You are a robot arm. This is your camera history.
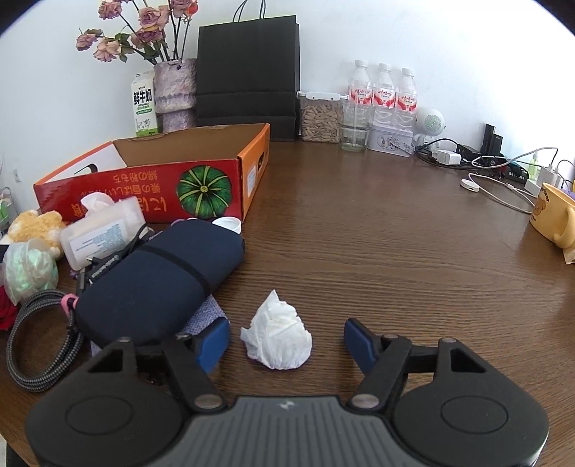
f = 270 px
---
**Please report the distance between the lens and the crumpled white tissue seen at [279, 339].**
~14.2 centimeters

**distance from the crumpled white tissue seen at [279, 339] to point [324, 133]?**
~57.1 centimeters

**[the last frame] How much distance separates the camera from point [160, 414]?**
~4.7 centimeters

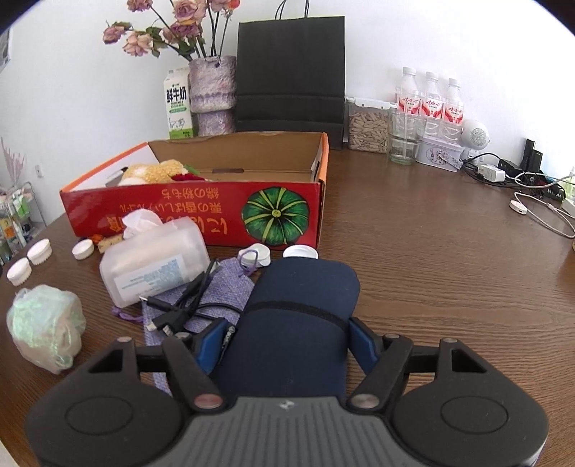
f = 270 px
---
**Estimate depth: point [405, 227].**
~29.1 centimeters

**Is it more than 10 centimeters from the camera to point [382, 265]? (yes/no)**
yes

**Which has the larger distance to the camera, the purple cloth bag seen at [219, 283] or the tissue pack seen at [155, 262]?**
the purple cloth bag

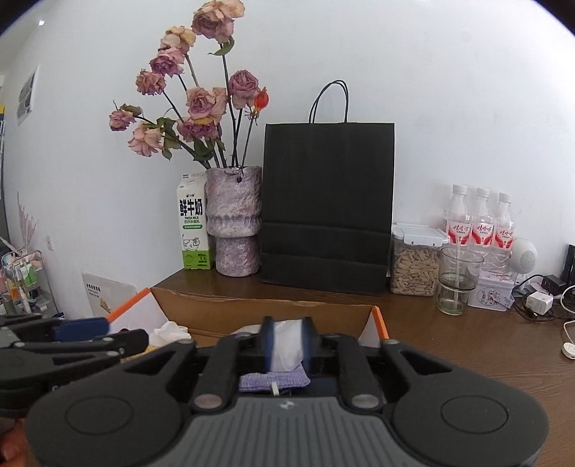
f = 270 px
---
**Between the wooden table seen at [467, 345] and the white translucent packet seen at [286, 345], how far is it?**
~28.6 centimeters

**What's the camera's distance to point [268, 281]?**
~56.4 centimeters

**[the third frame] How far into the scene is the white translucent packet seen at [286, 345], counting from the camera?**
~26.2 centimeters

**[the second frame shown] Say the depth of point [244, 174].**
~42.5 centimeters

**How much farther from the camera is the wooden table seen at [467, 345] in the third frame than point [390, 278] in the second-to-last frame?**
10.2 centimeters

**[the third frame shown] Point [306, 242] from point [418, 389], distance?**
~46.7 centimeters

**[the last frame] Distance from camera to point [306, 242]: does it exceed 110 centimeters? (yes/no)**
no

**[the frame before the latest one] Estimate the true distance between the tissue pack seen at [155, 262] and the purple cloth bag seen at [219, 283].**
~5.5 centimeters

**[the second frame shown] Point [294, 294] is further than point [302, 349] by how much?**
~2.6 centimeters

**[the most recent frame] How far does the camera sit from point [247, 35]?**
~50.0 centimeters

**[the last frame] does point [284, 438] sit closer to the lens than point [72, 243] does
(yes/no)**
yes

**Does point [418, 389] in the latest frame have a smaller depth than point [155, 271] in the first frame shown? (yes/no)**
yes

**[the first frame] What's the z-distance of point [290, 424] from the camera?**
~4.8 centimeters

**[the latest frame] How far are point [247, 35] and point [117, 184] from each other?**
~64.0 centimeters

